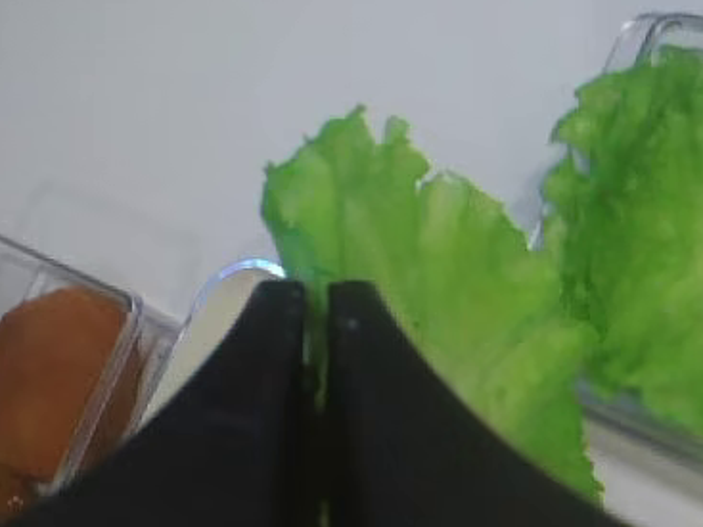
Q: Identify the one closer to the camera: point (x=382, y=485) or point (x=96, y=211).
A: point (x=382, y=485)
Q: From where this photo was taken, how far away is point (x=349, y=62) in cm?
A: 46.0
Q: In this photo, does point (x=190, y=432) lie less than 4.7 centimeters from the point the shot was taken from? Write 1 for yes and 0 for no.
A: 0
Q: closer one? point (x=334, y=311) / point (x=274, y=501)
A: point (x=274, y=501)
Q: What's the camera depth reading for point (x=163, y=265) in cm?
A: 48.0
